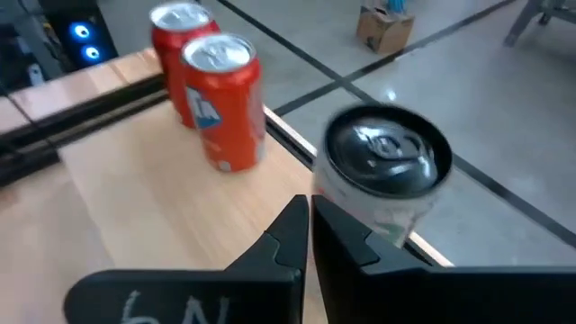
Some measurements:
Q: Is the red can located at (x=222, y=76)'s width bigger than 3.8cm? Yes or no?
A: Yes
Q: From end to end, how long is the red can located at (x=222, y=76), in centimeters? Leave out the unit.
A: 12.6
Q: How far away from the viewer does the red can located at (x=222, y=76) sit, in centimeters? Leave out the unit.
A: 21.9
